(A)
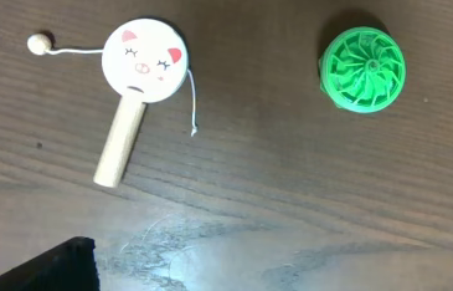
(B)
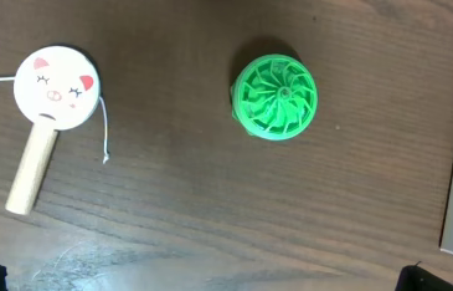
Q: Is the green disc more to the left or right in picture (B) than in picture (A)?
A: left
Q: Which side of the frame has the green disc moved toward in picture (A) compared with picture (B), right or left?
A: right
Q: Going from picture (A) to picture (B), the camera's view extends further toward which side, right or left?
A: right
